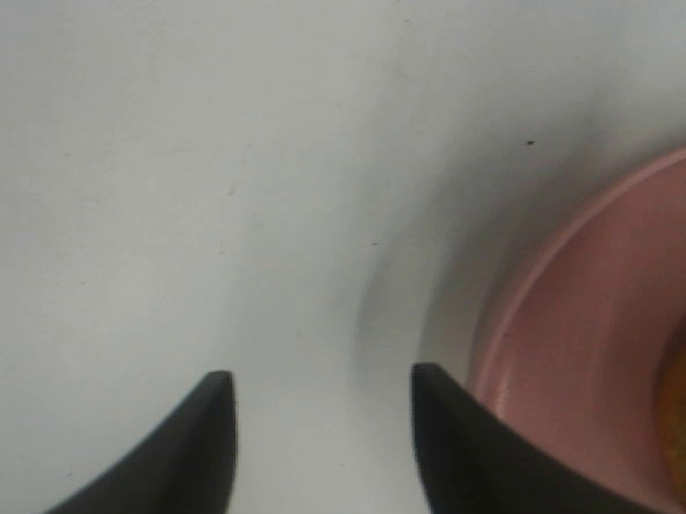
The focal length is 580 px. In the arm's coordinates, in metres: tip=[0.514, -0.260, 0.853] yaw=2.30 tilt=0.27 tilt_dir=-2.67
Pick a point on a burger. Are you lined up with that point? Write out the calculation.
Burger: at (679, 406)
Spot straight below the gripper: (293, 322)
Gap right in the picture ≈ 0.135 m
Gap up in the picture ≈ -0.029 m
Picture right, in the arm's axes = (cos(yaw), sin(yaw)) = (cos(2.30), sin(2.30)) = (-0.666, 0.746)
Picture up, in the arm's axes = (-sin(yaw), cos(yaw)) = (-0.746, -0.666)
Move = gap right · picture right + gap up · picture up = 0.135 · (-0.666, 0.746) + (-0.029) · (-0.746, -0.666) = (-0.068, 0.120) m
Target = tip + move = (0.514, -0.260) + (-0.068, 0.120) = (0.446, -0.140) m
Distance to move = √((-0.068)² + 0.120²) = 0.138 m
Lined up (within 0.02 m)? 0.138 ≥ 0.02, so no
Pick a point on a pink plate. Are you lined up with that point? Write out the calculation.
Pink plate: at (570, 348)
Spot straight below the gripper: (293, 322)
Gap right in the picture ≈ 0.098 m
Gap up in the picture ≈ -0.009 m
Picture right, in the arm's axes = (cos(yaw), sin(yaw)) = (cos(2.30), sin(2.30)) = (-0.666, 0.746)
Picture up, in the arm's axes = (-sin(yaw), cos(yaw)) = (-0.746, -0.666)
Move = gap right · picture right + gap up · picture up = 0.098 · (-0.666, 0.746) + (-0.009) · (-0.746, -0.666) = (-0.059, 0.079) m
Target = tip + move = (0.514, -0.260) + (-0.059, 0.079) = (0.455, -0.181) m
Distance to move = √((-0.059)² + 0.079²) = 0.099 m
Lined up (within 0.02 m)? 0.099 ≥ 0.02, so no
